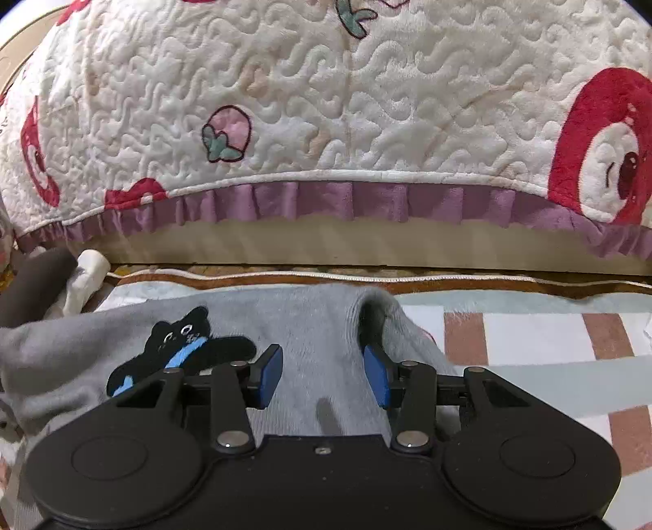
the checked mat seen at (530,338) range from camera (meters) ... 0.27
camera depth of pixel (129,155) (meters) ... 0.33
the white quilted bedspread seen at (326,102) depth (meters) ... 0.23
